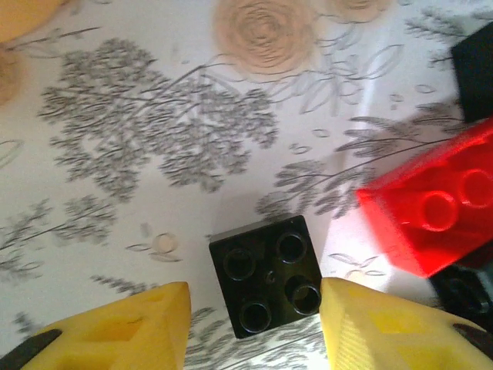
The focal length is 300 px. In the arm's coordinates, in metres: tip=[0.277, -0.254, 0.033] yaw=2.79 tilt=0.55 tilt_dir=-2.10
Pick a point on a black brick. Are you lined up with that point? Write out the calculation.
Black brick: pixel (266, 287)
Going straight down, the gripper lands at: (254, 295)
Offset right in the image ≈ 0.003 m
Offset up in the image ≈ 0.002 m
Image right, in the arm's axes = (cos(yaw), sin(yaw)) = (cos(2.79), sin(2.79)) = (-0.939, 0.344)
Image up, in the arm's axes = (-sin(yaw), cos(yaw)) = (-0.344, -0.939)
Move = offset right × image right + offset up × image up = 0.003 × (-0.939, 0.344) + 0.002 × (-0.344, -0.939) = (-0.004, -0.001) m
Goal = tip + move = (0.277, -0.254) + (-0.004, -0.001) = (0.273, -0.255) m
Length of the move = √((-0.004)² + (-0.001)²) = 0.004 m
Lined up (within 0.02 m)? 0.004 < 0.02, so yes
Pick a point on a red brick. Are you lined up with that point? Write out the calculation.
Red brick: pixel (435, 212)
Going straight down, the gripper lands at: (254, 295)
Offset right in the image ≈ 0.059 m
Offset up in the image ≈ 0.025 m
Image right, in the arm's axes = (cos(yaw), sin(yaw)) = (cos(2.79), sin(2.79)) = (-0.939, 0.344)
Image up, in the arm's axes = (-sin(yaw), cos(yaw)) = (-0.344, -0.939)
Move = offset right × image right + offset up × image up = 0.059 × (-0.939, 0.344) + 0.025 × (-0.344, -0.939) = (-0.064, -0.003) m
Goal = tip + move = (0.277, -0.254) + (-0.064, -0.003) = (0.213, -0.257) m
Length of the move = √((-0.064)² + (-0.003)²) = 0.064 m
Lined up (within 0.02 m)? 0.064 ≥ 0.02, so no
